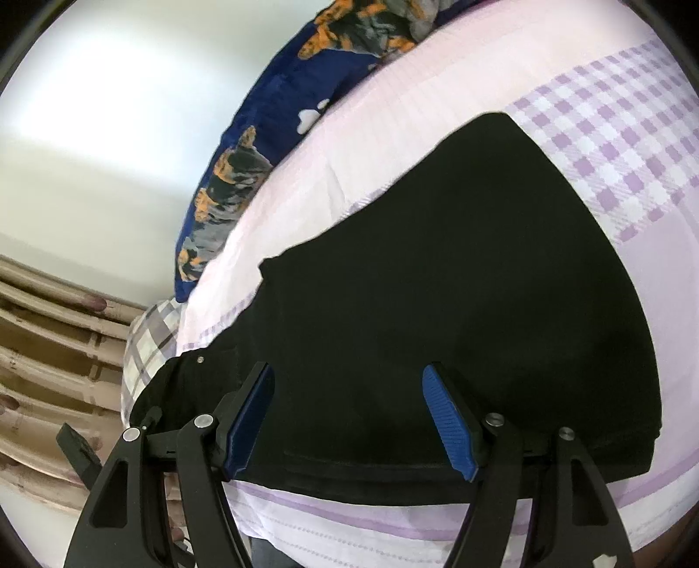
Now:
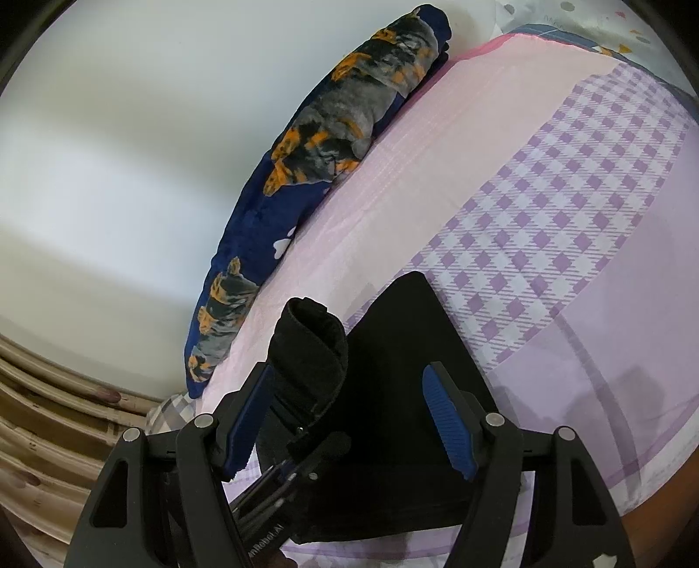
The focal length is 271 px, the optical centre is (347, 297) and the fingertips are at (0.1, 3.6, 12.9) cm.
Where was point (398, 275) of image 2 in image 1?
[477, 116]
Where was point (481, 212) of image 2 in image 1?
[578, 87]
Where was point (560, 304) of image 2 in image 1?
[681, 192]
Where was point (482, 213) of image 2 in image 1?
[579, 87]
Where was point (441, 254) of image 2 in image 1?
[531, 114]
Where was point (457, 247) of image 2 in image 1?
[552, 110]
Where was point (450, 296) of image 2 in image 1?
[549, 155]
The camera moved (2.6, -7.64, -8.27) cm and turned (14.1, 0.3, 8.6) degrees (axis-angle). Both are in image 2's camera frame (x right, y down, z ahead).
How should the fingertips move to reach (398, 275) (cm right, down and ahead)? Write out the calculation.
Same point in image 1: (477, 116)
Lens distortion: too large to triangulate
Depth by eye ~ 27.7 cm
Right of the camera = (x - centre x) * depth / focal length = (398 - 347) * 27.7 / 271 = 5.2 cm
Down from the camera = (y - centre y) * depth / focal length = (275 - 297) * 27.7 / 271 = -2.2 cm
Offset = (right, down, depth) - fingertips = (5.2, -2.2, 27.7) - (0.1, 3.6, 12.9) = (5.1, -5.8, 14.8) cm
Between the fingers? no
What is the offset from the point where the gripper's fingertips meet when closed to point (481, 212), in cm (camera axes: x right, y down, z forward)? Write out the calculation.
Same point in image 1: (578, 87)
Lens distortion: too large to triangulate
Depth by eye ~ 21.6 cm
Right of the camera ~ 12.2 cm
Down from the camera ~ -7.7 cm
Offset = (right, down, depth) - fingertips = (12.2, -7.7, 21.6) - (0.1, 3.6, 12.9) = (12.1, -11.3, 8.7) cm
Between the fingers? no
